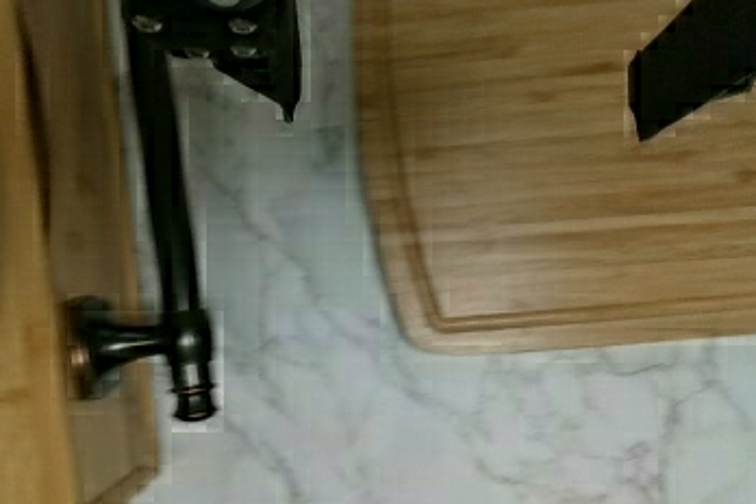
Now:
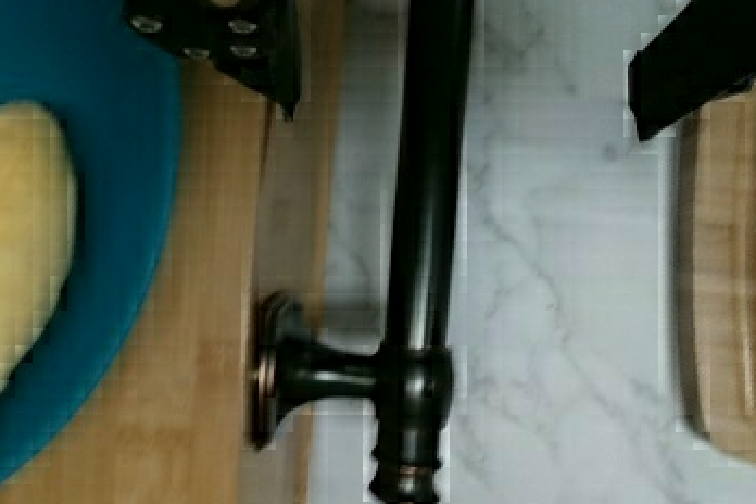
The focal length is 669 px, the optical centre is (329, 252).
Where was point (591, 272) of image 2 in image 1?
[323, 249]
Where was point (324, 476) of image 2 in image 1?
[168, 439]
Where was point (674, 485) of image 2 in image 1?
[407, 383]
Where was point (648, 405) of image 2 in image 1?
[378, 331]
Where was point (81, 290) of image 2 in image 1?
out of view
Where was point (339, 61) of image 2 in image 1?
[122, 136]
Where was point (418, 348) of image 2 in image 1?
[181, 311]
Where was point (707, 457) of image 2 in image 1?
[420, 358]
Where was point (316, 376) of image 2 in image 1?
[116, 344]
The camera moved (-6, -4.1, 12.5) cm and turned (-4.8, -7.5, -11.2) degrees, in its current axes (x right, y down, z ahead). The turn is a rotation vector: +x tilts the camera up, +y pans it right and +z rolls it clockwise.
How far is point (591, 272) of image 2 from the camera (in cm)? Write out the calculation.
Match in image 1: (323, 249)
Lens distortion: small
With the camera's turn undone = (323, 249) rotated by (4.8, 7.5, 11.2) degrees = (417, 200)
Disparity in x = 417 - 591 = -174 px
Pixels from centre = 417 - 329 = 88 px
Depth = (focal length × move right - pixels from centre × move ahead) / disparity = (669 × (-6) - 88 × 12.5) / (-174) = (-4014 - 1100) / (-174) = -5114 / (-174) = 29.4 cm
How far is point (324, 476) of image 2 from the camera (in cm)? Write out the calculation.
Match in image 1: (168, 439)
Lens distortion: small
With the camera's turn undone = (168, 439) rotated by (4.8, 7.5, 11.2) degrees = (234, 351)
Disparity in y = 351 - 476 = -125 px
Pixels from centre = 351 - 252 = 99 px
Depth = (focal length × move down - pixels from centre × move ahead) / disparity = (669 × (-4.1) - 99 × 12.5) / (-125) = (-2742.9 - 1237.5) / (-125) = -3980.4 / (-125) = 31.8 cm
